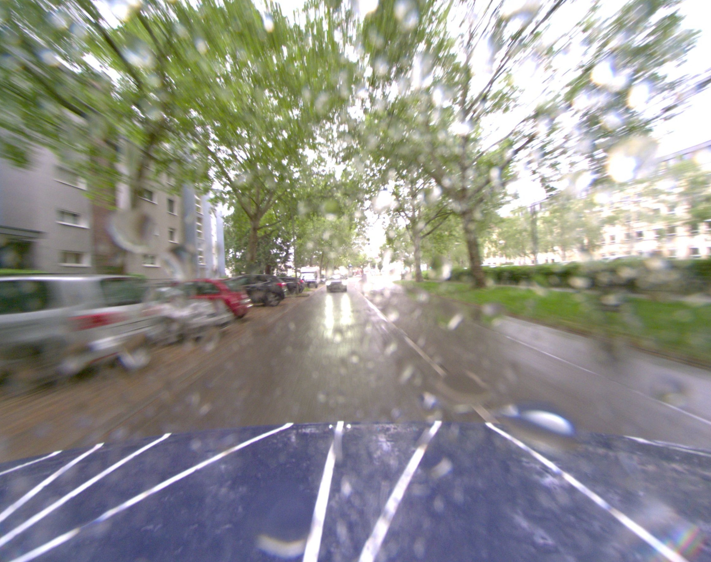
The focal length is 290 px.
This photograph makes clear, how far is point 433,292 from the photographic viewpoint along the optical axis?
2321 centimetres

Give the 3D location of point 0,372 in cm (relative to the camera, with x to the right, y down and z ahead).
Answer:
(-478, 122, 366)

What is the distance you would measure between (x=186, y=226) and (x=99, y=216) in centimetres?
892

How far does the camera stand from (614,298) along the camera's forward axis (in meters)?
7.26

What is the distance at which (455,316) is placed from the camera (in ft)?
36.9

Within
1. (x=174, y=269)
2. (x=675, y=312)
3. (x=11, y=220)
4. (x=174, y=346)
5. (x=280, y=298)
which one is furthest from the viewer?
(x=174, y=269)

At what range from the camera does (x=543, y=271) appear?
2075 centimetres

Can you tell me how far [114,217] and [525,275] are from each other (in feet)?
101

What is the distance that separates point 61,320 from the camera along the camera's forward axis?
12.5ft

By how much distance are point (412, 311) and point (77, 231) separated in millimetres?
23042

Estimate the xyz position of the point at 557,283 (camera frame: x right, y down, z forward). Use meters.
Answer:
(13.03, 0.18, 19.45)

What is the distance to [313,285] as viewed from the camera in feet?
112

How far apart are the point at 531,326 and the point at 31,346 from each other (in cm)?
1094

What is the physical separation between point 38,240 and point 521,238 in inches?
2196

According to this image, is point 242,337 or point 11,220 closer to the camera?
point 242,337

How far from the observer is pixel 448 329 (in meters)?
8.76

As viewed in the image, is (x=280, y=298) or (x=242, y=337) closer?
(x=242, y=337)

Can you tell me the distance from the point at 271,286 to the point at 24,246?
52.4 feet

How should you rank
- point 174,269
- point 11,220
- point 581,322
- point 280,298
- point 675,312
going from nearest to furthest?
point 581,322 < point 675,312 < point 280,298 < point 11,220 < point 174,269

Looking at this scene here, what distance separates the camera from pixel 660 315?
8768 millimetres

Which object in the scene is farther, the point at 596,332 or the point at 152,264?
the point at 152,264

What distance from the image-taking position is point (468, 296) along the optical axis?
1694 cm

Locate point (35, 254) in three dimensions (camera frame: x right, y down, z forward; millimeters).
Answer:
(-19224, -1589, 16352)
